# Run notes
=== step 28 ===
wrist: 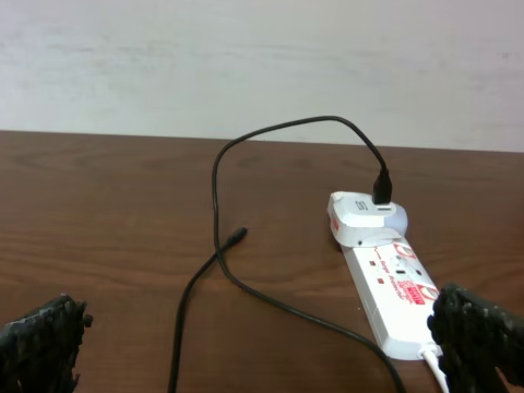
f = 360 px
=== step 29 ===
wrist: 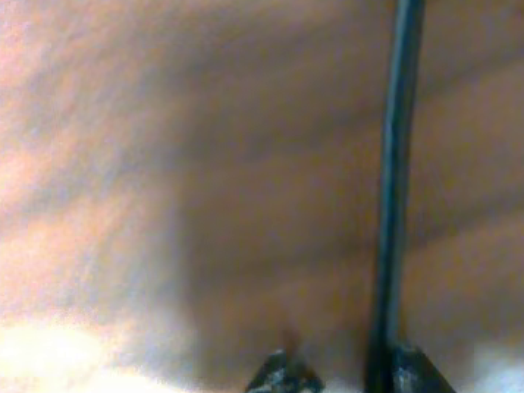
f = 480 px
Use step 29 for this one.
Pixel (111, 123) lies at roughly 10.1 cm from the camera.
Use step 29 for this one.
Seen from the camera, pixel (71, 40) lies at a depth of 10.1 cm.
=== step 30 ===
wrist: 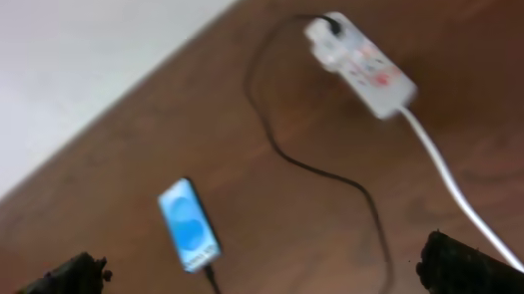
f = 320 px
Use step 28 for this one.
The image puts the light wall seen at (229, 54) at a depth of 54.1 cm.
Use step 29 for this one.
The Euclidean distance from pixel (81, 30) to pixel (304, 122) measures 4.8 cm.
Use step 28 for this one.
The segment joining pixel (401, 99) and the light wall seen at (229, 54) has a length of 29.0 cm.
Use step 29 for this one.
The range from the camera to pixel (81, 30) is 10.0 cm.
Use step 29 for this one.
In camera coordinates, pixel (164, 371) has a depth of 10.5 cm.
